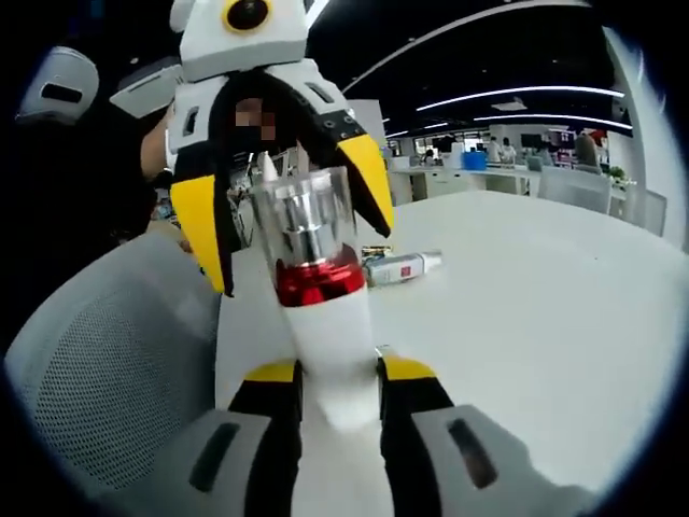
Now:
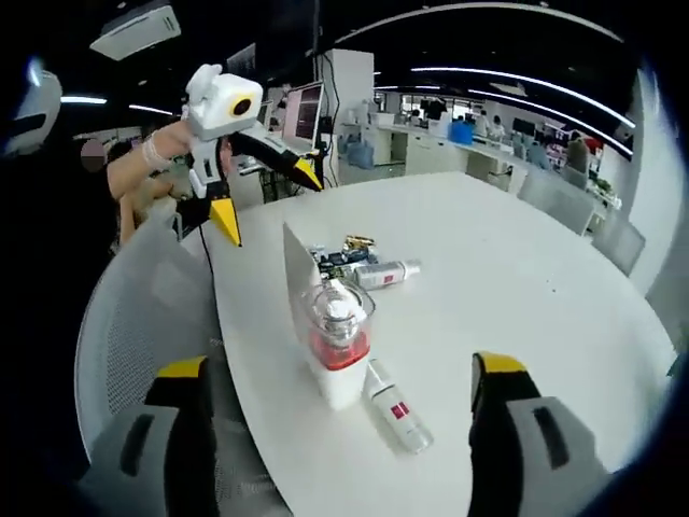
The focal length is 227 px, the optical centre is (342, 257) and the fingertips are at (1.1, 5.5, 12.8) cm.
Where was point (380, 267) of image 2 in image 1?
[395, 259]
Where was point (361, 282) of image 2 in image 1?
[373, 278]
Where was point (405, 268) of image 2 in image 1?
[424, 259]
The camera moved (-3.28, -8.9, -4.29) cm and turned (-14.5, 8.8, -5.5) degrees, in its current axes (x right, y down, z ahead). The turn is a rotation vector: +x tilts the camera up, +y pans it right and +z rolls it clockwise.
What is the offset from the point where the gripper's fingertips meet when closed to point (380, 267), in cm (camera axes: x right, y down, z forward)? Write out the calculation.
Same point in image 1: (395, 259)
Lens distortion: small
Corrected for the turn = (395, 259) rotated by (14.5, -8.8, 5.5) degrees = (362, 205)
Shift in y = 205 - 267 = -62 px
Pixels from centre = 205 - 257 = -52 px
Depth = (focal length · move down - pixels from centre · move ahead) / shift = (227 · (-8.9) - (-52) · (-4.29)) / (-62) = (-2020.3 - 223.08) / (-62) = -2243.38 / (-62) = 36.2 cm
Right of the camera = (x - centre x) · depth / focal length = (380 - 342) · 36.2 / 227 = 6.1 cm
Down from the camera = (y - centre y) · depth / focal length = (267 - 257) · 36.2 / 227 = 1.6 cm
From the fingertips = (right, down, depth) - fingertips = (6.1, 1.6, 36.2) - (1.1, 5.5, 12.8) = (5.0, -3.9, 23.4) cm
Between the fingers? no
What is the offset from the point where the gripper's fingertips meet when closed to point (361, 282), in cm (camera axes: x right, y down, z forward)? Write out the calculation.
Same point in image 1: (373, 278)
Lens distortion: small
Corrected for the turn = (373, 278) rotated by (14.5, -8.8, 5.5) degrees = (339, 221)
Shift in y = 221 - 282 = -61 px
Pixels from centre = 221 - 257 = -36 px
Depth = (focal length · move down - pixels from centre · move ahead) / shift = (227 · (-8.9) - (-36) · (-4.29)) / (-61) = (-2020.3 - 154.44) / (-61) = -2174.74 / (-61) = 35.7 cm
Right of the camera = (x - centre x) · depth / focal length = (361 - 342) · 35.7 / 227 = 3.0 cm
Down from the camera = (y - centre y) · depth / focal length = (282 - 257) · 35.7 / 227 = 3.9 cm
From the fingertips = (right, down, depth) - fingertips = (3.0, 3.9, 35.7) - (1.1, 5.5, 12.8) = (1.9, -1.6, 22.9) cm
Between the fingers? no
